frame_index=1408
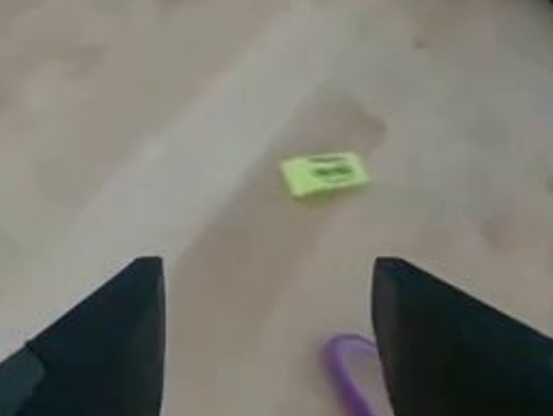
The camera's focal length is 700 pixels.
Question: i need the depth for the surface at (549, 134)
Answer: around 19.9 inches

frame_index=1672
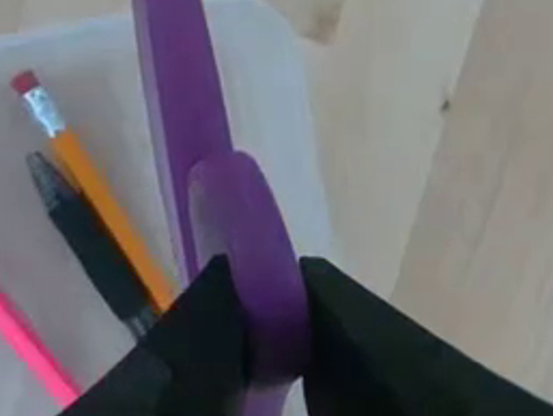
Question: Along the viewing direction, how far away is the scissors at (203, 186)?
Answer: around 4.0 inches

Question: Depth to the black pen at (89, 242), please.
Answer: around 7.8 inches

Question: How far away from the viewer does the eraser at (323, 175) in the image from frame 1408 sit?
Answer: around 14.7 inches

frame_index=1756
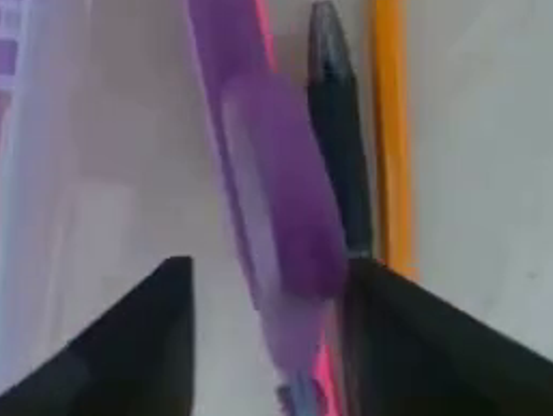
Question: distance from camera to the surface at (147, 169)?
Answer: around 6.3 inches

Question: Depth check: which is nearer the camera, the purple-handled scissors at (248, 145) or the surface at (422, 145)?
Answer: the purple-handled scissors at (248, 145)

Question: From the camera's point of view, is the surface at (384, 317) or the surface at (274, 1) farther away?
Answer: the surface at (274, 1)

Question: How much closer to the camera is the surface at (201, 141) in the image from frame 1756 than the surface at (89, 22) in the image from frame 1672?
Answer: 1.5 inches

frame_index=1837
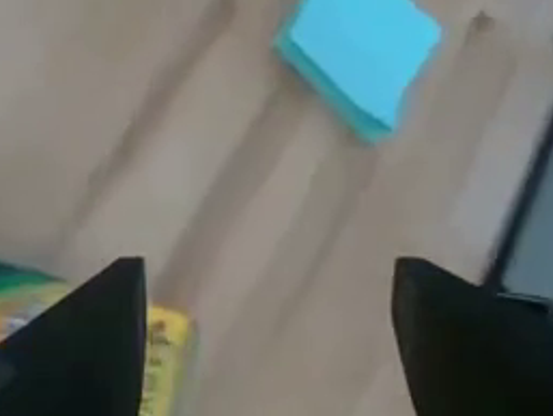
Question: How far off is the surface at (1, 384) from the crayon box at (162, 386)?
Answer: around 8.5 inches

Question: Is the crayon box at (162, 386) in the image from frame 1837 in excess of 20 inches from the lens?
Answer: no

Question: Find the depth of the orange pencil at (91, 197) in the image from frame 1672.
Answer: around 7.8 inches

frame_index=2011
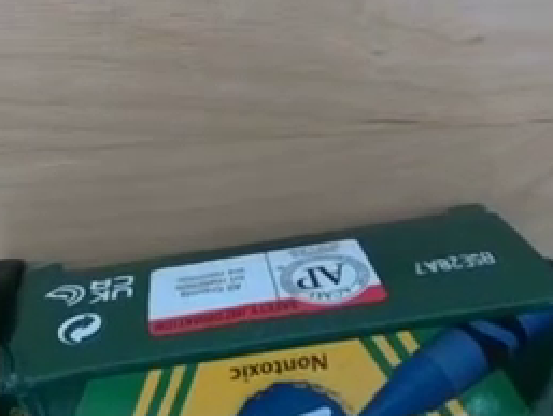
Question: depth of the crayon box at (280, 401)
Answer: around 3.4 inches

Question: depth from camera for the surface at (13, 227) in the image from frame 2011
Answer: around 4.2 inches

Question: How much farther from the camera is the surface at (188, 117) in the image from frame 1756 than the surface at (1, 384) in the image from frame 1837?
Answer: 3.6 inches

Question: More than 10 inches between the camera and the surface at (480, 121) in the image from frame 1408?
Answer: yes

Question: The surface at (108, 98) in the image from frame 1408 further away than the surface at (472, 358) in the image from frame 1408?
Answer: yes

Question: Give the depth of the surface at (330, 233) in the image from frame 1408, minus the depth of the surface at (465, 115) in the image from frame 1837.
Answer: -2.5 inches

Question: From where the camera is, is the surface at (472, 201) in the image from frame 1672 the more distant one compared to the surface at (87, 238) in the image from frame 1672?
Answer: yes

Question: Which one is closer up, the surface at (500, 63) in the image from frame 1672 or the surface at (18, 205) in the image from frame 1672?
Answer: the surface at (18, 205) in the image from frame 1672

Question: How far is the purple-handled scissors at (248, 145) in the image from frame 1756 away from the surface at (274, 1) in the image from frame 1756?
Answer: around 2.8 inches

